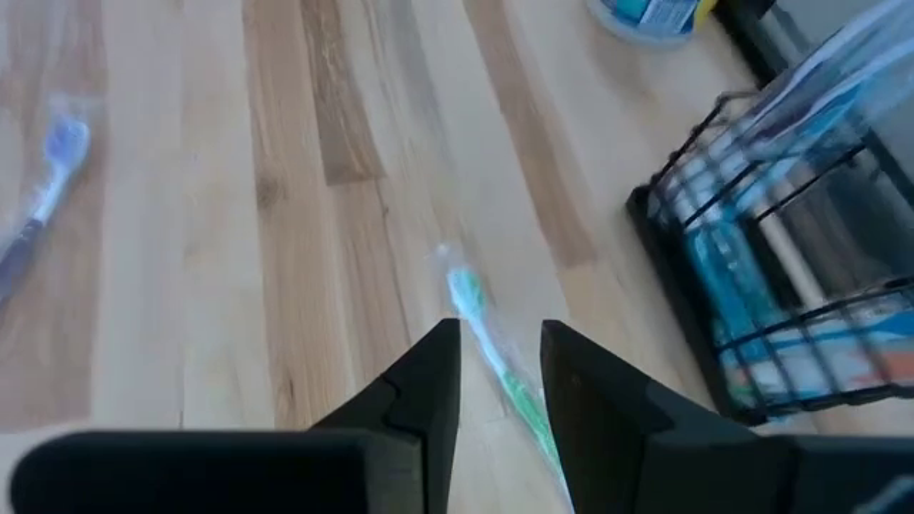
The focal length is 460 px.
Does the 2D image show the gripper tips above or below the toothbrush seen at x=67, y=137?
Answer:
below
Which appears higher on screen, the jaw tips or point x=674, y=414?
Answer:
the jaw tips
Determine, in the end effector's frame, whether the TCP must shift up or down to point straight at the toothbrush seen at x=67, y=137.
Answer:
up
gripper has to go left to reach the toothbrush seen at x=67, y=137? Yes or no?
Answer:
yes
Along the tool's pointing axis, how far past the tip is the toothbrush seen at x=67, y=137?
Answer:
18.5 cm
